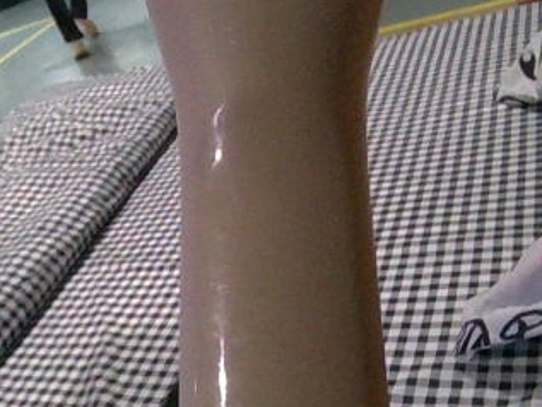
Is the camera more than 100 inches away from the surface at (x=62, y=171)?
Nope.
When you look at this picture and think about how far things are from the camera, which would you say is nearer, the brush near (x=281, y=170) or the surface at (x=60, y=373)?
brush near (x=281, y=170)
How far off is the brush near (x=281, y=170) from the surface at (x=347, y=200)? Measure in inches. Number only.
0.3
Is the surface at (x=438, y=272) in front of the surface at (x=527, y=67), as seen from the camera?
Yep.
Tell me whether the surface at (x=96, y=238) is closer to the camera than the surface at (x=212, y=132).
Nope.
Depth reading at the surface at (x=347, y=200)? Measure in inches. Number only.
3.2
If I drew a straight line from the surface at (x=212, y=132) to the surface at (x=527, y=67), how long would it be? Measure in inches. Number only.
42.1
